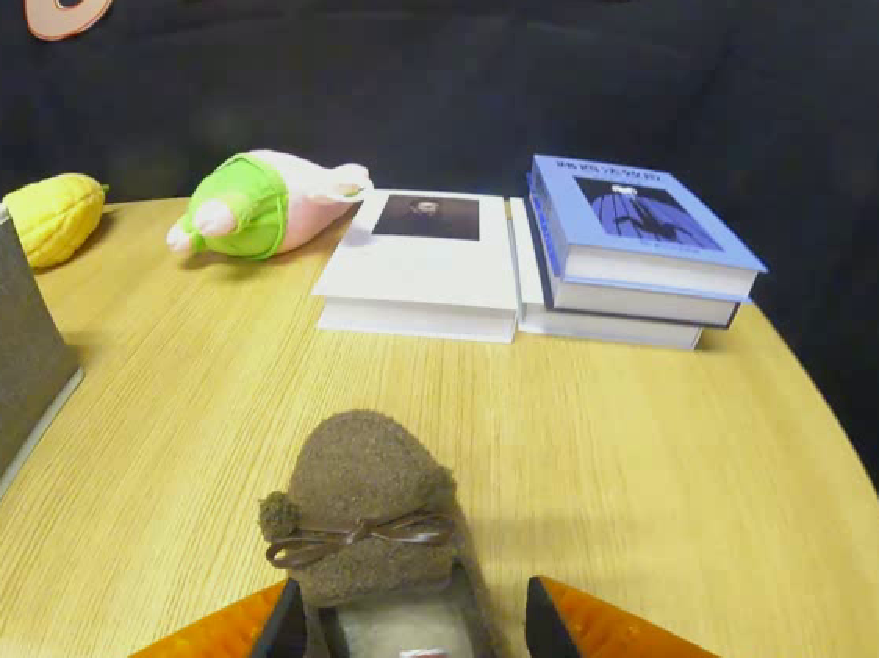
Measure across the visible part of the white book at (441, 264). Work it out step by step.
True size ≈ 16.2 cm
Opposite edges: (331, 256), (512, 270)
Apparent size = √((512 − 331)² + (270 − 256)²) = 182 px
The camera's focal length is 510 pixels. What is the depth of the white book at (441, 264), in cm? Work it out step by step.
Depth = focal length × true size / apparent size = 510 × 16.2 / 182 = 45.4 cm
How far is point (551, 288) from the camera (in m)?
0.397
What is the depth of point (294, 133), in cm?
68.7
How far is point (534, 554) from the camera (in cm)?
26.0
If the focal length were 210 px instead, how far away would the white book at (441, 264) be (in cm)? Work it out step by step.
Depth = focal length × true size / apparent size = 210 × 16.2 / 182 = 18.7 cm
